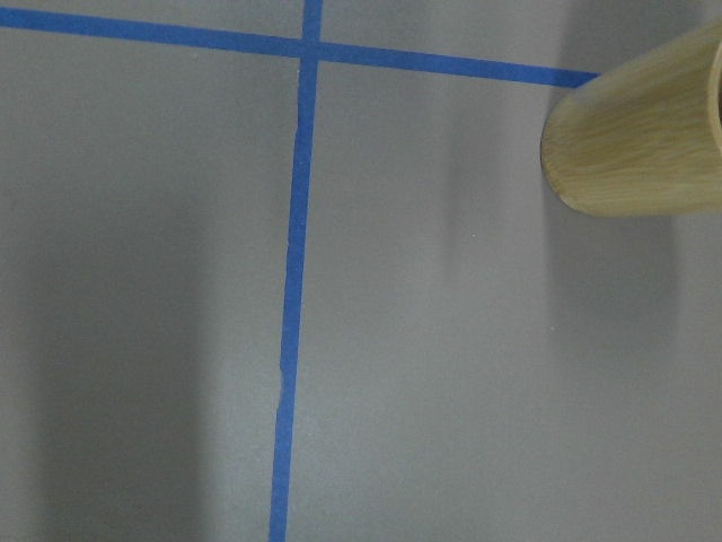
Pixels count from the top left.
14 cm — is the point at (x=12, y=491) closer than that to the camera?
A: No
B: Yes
A
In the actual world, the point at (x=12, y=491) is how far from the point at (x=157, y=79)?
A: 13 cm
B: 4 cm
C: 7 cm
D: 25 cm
D
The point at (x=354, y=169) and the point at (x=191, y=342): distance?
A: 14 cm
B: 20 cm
A
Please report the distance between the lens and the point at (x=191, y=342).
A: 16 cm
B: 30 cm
B
